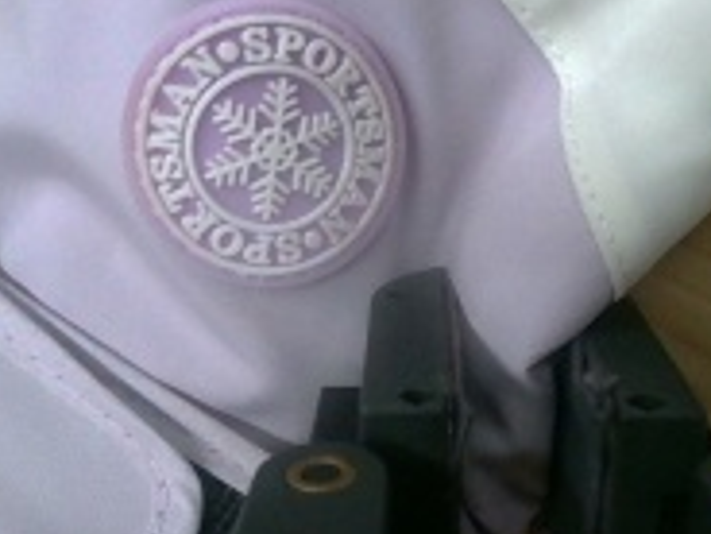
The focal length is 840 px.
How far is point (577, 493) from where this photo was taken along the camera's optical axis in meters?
0.080

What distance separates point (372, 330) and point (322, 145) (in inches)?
0.82

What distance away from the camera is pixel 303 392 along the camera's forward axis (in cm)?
9.4

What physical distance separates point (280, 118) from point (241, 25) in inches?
0.40

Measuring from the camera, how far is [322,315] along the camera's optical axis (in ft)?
0.310

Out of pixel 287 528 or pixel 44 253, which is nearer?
pixel 287 528

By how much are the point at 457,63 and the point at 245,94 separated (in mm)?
23

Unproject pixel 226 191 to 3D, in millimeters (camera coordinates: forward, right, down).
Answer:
(92, -14, -8)

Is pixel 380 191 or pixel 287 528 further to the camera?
pixel 380 191

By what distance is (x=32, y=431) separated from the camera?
0.301ft

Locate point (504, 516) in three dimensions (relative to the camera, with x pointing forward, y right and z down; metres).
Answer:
(0.091, 0.017, 0.028)

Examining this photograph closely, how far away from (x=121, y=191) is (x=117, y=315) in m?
0.014

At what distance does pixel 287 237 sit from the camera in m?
0.092

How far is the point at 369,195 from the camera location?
0.304 ft

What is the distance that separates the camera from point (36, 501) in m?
0.090

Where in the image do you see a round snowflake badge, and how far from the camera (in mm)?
(272, 141), 91 mm

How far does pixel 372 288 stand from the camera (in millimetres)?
95
